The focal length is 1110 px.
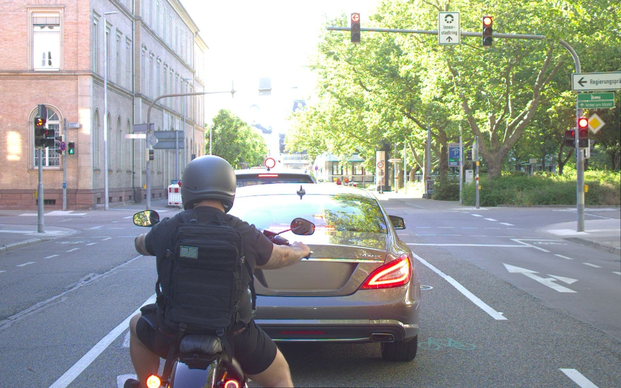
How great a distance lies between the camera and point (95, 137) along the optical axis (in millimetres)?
48307

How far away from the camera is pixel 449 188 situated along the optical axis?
71690 mm

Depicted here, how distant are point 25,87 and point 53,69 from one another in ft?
4.75

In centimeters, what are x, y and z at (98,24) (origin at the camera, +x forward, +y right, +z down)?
(4823, -914, -717)

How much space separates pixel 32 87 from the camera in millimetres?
48334

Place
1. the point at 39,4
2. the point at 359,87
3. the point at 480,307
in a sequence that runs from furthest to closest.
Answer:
the point at 359,87, the point at 39,4, the point at 480,307

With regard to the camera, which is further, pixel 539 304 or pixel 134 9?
pixel 134 9

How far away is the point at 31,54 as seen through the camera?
48332mm

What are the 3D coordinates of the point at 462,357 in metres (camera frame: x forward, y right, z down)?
(9.31, 1.30, 1.40)

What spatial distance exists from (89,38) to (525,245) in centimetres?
2838

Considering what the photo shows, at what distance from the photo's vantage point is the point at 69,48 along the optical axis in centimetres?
4878

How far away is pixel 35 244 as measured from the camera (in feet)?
84.1

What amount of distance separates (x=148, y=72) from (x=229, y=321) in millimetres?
56896

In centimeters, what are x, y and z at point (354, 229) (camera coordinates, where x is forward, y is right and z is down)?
(825, 34, 29)

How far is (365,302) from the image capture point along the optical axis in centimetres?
792

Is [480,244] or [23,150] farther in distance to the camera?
[23,150]

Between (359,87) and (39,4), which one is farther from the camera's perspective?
(359,87)

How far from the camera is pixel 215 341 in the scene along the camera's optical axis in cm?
475

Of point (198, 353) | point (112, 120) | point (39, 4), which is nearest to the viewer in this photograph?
point (198, 353)

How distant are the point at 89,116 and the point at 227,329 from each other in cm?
4450

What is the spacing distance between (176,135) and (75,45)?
1690 centimetres

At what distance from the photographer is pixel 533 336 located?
34.7 feet

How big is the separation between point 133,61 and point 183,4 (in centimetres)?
1954
